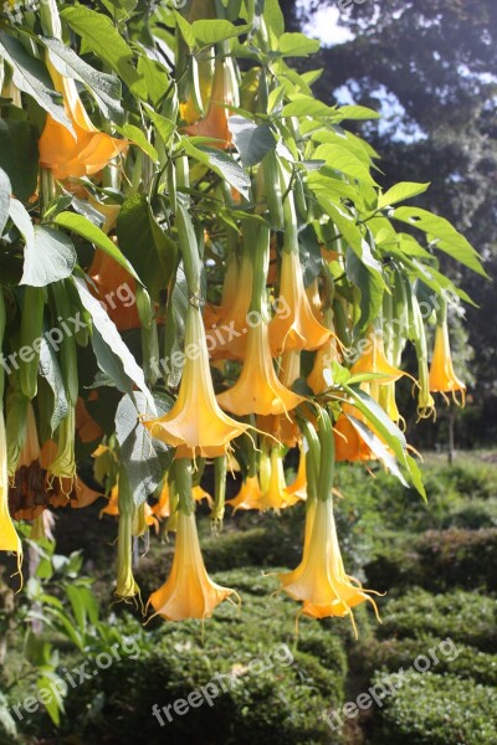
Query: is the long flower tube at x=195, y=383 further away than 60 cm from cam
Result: Yes.
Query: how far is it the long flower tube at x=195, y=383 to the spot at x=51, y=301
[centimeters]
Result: 16.0 cm.
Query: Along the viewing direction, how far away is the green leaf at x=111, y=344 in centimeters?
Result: 112.5 cm.
